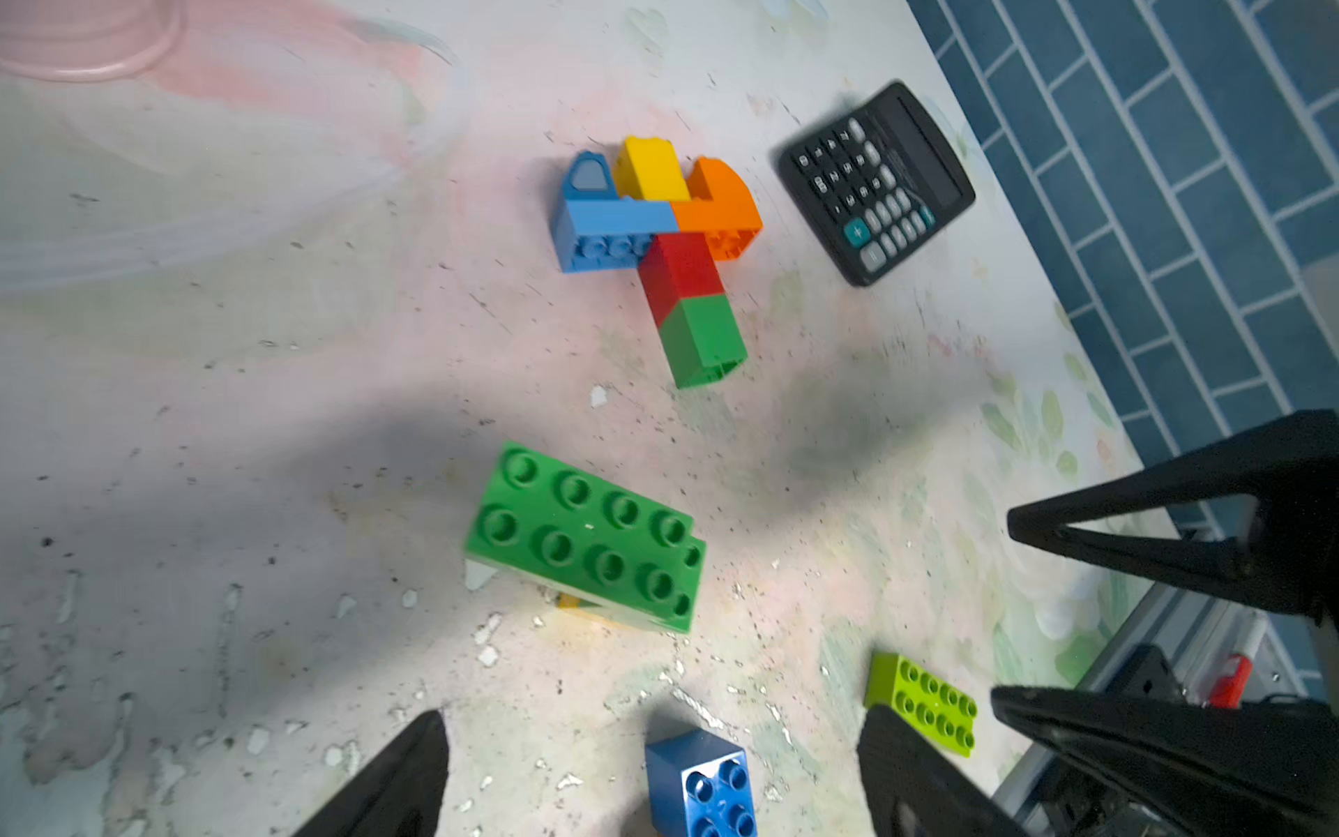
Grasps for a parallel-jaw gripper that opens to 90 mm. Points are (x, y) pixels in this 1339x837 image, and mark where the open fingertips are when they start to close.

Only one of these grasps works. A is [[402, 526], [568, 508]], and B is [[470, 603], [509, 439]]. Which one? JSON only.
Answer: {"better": "B", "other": "finger_hits_object"}

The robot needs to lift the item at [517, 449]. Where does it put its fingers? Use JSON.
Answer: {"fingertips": [[543, 631], [595, 466]]}

